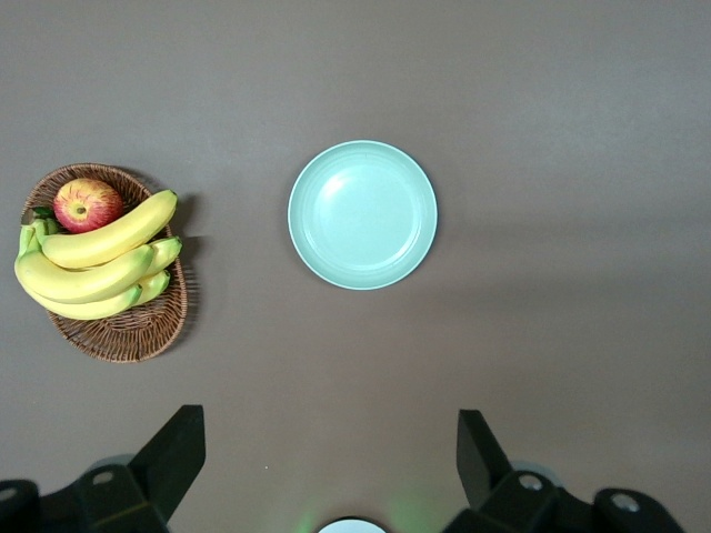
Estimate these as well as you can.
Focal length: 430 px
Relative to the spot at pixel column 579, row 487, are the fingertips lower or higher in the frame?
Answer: higher
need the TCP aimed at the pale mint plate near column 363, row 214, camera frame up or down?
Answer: up
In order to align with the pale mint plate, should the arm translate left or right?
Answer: right
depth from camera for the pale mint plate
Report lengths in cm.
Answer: 59.1 cm
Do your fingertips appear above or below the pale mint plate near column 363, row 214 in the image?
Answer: below
